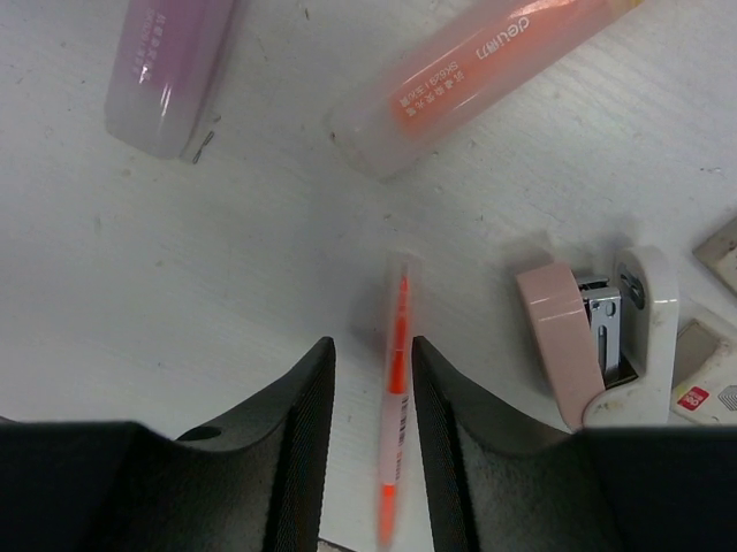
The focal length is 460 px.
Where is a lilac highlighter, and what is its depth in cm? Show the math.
Pixel: (173, 69)
Opposite edges: (115, 58), (210, 82)
Apparent span = sqrt((210 - 115)^2 + (82 - 58)^2) = 98 px
True span: about 2.6 cm
Depth = focal length * true span / apparent span = 460 * 2.6 / 98 = 12.2 cm
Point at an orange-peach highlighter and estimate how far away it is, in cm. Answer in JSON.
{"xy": [484, 69], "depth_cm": 11.3}
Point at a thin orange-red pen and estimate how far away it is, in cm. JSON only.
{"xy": [397, 391], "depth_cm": 16.8}
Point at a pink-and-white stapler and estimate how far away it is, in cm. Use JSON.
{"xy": [587, 345], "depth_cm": 13.6}
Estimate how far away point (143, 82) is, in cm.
12.3
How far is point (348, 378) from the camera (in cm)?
17.5
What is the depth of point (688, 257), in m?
0.146
